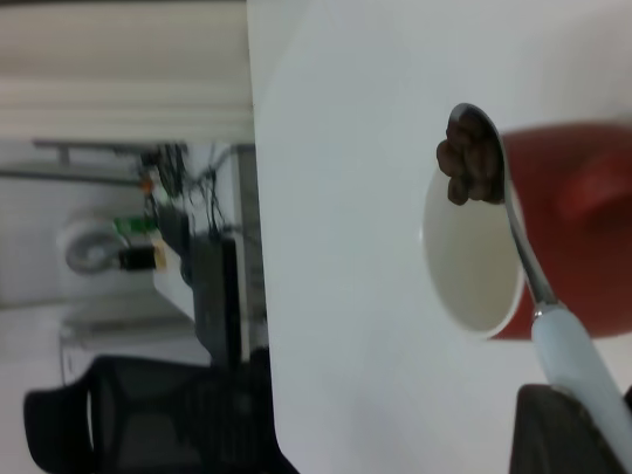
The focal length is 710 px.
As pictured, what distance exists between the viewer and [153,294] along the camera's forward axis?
276.3 cm

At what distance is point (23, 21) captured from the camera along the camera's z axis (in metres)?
0.77

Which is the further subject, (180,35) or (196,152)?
(196,152)

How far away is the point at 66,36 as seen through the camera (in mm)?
783

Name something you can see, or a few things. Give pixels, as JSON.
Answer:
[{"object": "loaded spoon", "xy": [475, 166]}]

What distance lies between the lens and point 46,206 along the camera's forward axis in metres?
2.58

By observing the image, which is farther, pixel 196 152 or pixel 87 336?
pixel 87 336

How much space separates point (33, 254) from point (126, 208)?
385 mm

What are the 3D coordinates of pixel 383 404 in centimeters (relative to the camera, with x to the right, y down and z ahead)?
(5.5, 13.7, 58.1)

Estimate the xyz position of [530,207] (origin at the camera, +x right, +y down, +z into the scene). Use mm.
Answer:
(74, -10, 248)

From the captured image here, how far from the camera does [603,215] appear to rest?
25.2 centimetres

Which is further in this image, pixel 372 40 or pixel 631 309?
pixel 372 40

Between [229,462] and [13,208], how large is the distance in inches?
46.68

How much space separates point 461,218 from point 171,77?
0.60 meters

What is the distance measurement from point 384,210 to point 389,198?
0.01 m

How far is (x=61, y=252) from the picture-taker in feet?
8.40

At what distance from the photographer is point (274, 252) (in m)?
0.82

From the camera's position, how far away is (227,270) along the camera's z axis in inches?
49.97
